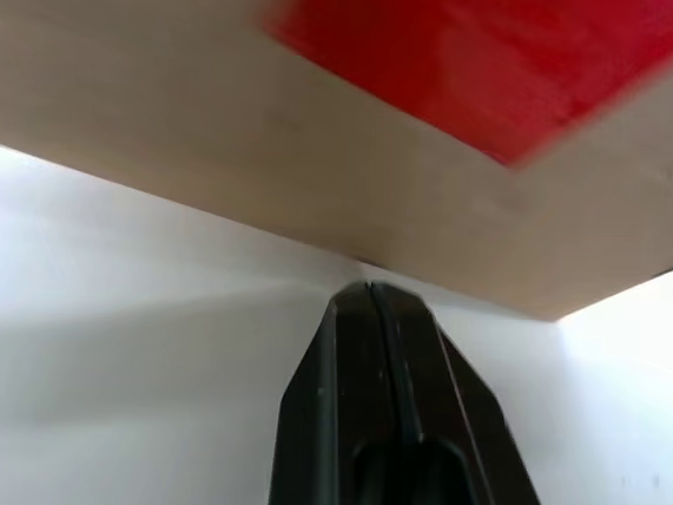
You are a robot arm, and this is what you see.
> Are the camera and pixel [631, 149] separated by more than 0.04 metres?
yes
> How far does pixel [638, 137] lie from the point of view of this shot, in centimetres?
~6.6 centimetres
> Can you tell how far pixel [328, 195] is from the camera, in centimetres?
~7.9 centimetres
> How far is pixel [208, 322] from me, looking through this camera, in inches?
~3.2 inches
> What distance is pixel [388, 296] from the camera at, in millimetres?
~76 millimetres
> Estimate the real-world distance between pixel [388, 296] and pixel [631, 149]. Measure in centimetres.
~4.2 centimetres
